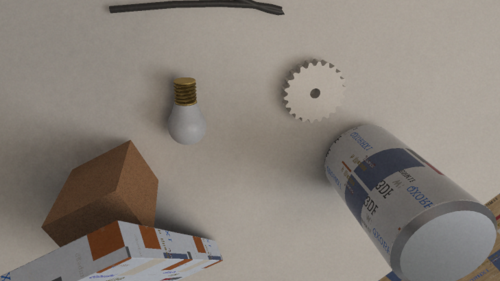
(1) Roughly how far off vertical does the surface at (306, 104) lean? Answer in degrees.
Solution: 90 deg.
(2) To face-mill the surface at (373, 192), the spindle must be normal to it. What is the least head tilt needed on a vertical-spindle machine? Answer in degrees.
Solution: 90 deg.
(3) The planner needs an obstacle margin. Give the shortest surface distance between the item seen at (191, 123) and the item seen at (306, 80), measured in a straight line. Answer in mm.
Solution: 63 mm.
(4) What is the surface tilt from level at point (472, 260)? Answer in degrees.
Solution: 0 deg.
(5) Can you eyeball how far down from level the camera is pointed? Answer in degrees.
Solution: 63 deg.
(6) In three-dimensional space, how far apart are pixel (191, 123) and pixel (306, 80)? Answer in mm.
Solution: 95 mm.
